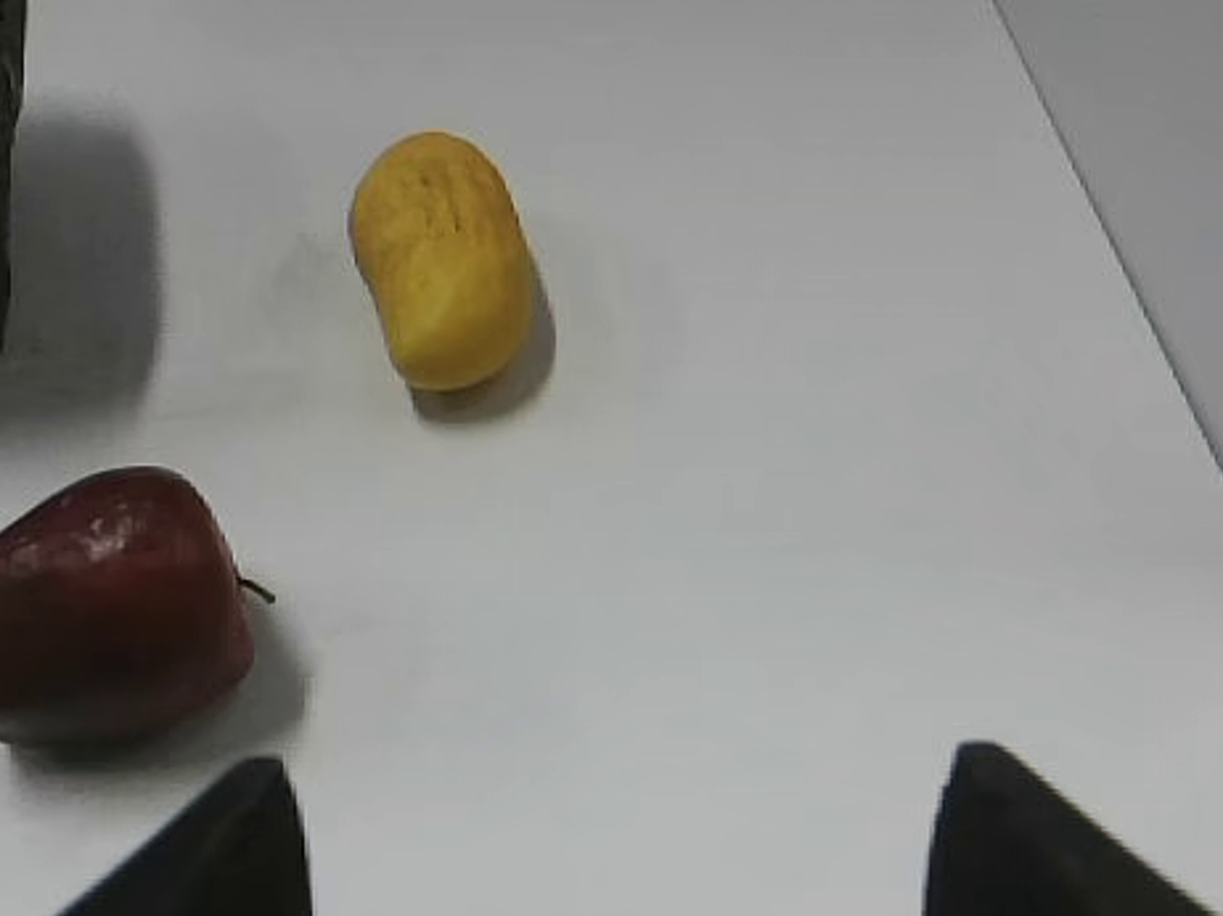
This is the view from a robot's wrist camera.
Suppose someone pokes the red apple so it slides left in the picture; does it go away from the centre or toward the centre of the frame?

Away from the centre.

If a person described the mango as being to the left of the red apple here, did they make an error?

Yes.

